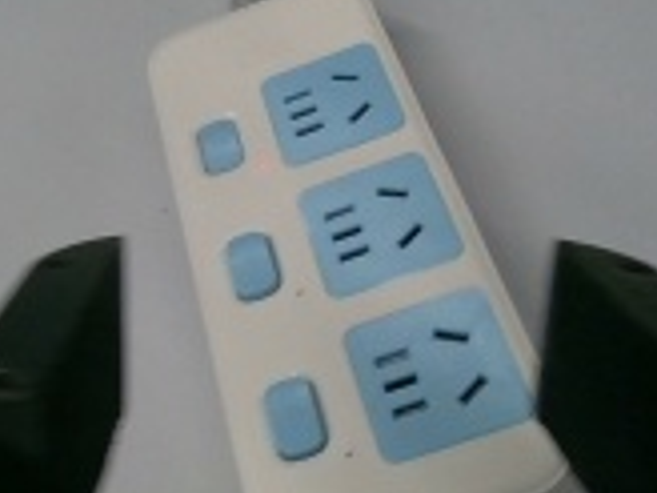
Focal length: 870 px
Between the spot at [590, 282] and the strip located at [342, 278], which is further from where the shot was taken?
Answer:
The strip located at [342, 278] sits farther back.
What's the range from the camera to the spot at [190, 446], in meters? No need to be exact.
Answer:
It's roughly 0.23 m from the lens.
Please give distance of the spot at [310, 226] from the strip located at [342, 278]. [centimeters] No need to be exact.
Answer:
They're about 2 cm apart.
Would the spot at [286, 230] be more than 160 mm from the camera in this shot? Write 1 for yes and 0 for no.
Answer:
1
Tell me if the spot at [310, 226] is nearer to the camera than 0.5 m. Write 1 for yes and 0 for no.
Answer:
1
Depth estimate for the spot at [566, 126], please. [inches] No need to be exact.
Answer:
Close to 10 in.
